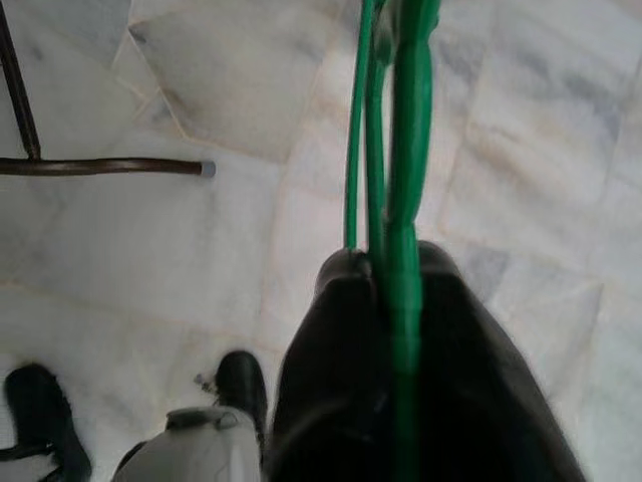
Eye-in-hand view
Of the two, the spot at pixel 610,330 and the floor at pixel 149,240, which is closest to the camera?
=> The floor at pixel 149,240.
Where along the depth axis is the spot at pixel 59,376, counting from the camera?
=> 589 mm.
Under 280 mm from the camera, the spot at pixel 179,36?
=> No.
